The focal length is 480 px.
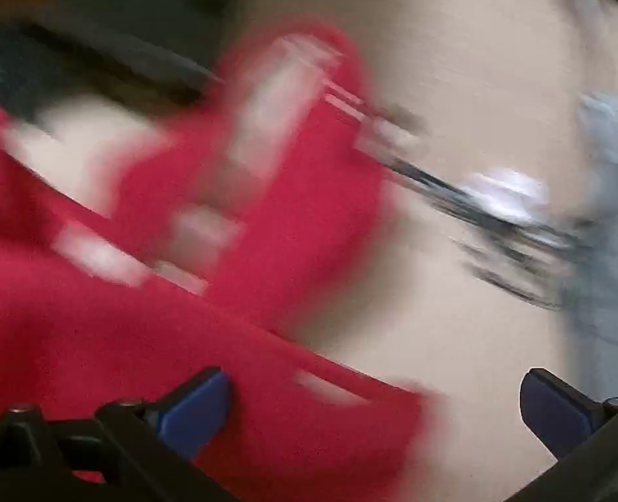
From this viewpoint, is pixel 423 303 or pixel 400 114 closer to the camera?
pixel 423 303

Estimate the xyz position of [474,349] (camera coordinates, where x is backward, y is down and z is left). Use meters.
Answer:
(-0.299, 0.060, -0.101)

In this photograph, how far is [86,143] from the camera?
37.2cm

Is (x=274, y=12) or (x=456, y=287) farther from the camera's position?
(x=274, y=12)

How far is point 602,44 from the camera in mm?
393

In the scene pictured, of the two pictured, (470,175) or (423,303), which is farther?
(470,175)

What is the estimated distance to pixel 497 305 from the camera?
1.142 feet

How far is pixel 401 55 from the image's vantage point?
1.573 feet

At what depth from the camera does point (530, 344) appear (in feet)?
1.045

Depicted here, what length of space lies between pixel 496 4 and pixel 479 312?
0.298 metres

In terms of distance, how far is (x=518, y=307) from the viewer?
0.354m

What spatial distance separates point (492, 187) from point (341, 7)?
0.782 ft

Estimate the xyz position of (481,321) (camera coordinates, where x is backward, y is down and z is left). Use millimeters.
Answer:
(-328, 47, -115)

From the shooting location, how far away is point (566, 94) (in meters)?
0.428

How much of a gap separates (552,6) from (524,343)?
316mm

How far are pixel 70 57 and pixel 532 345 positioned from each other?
48.1 cm

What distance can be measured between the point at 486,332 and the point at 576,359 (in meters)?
0.074

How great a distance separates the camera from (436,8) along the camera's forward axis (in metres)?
0.447

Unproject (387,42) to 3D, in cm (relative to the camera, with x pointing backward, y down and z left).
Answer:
(-47.9, -21.0, -7.4)

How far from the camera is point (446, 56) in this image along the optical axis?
0.463 meters

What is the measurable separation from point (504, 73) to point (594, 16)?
0.109 metres
